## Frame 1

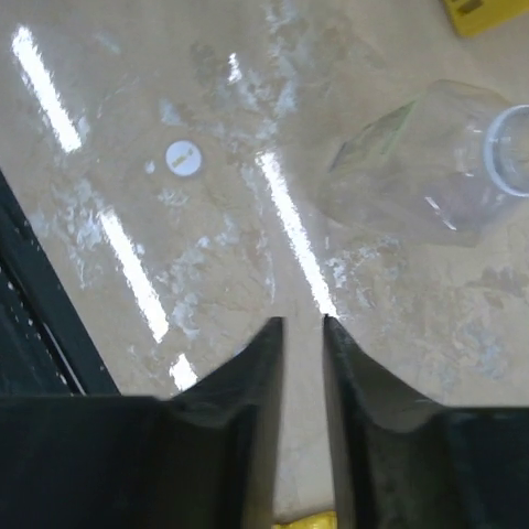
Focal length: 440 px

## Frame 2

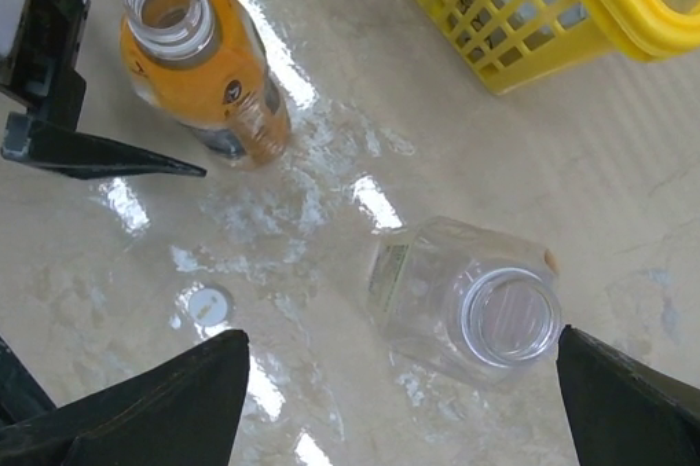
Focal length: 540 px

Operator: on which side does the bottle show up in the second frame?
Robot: left
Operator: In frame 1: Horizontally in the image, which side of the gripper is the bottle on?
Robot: right
